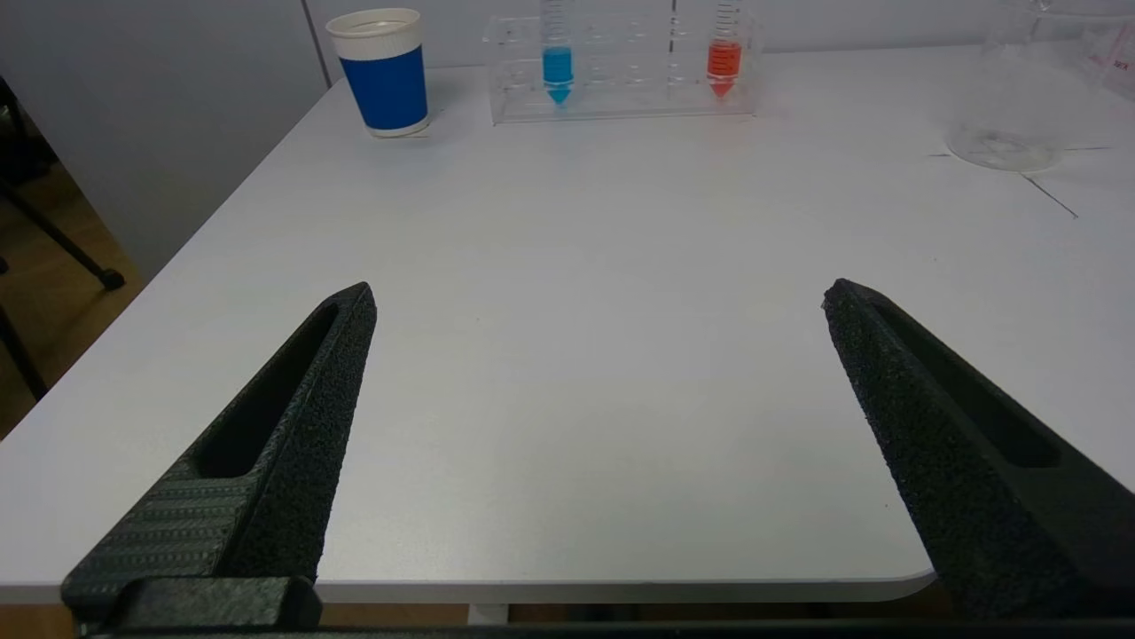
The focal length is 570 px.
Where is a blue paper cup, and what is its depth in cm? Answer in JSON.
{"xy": [376, 36], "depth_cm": 45.5}
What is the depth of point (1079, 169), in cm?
39.6
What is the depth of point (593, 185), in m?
0.428
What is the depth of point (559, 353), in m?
0.298
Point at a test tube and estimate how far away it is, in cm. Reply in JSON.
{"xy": [561, 27], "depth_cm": 64.0}
